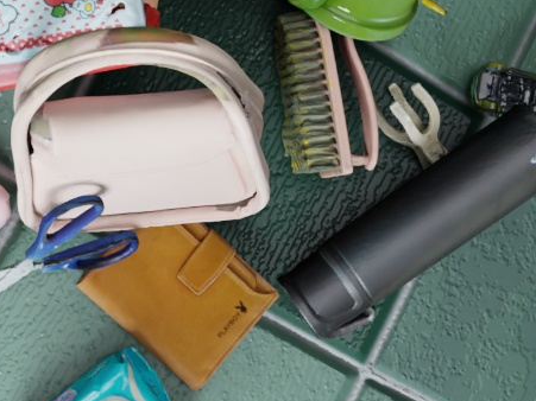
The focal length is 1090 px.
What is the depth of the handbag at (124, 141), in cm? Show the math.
Opposite edges: (10, 128), (263, 128)
Actual span parallel to the image plane ≈ 17.7 cm
Span in the image = 263 - 10 = 253 px
Distance = focal length · actual span / span in the image = 1090 · 17.7 / 253 = 76.3 cm
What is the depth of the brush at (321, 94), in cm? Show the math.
Opposite edges: (309, 16), (322, 177)
Actual span parallel to the image plane ≈ 13.3 cm
Span in the image = √((322 - 309)² + (177 - 16)²) = 162 px
Distance = focal length · actual span / span in the image = 1090 · 13.3 / 162 = 89.5 cm
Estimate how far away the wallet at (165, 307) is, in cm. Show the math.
Opposite edges: (82, 275), (206, 383)
Actual span parallel to the image plane ≈ 13.3 cm
Span in the image = √((206 - 82)² + (383 - 275)²) = 164 px
Distance = focal length · actual span / span in the image = 1090 · 13.3 / 164 = 88.4 cm
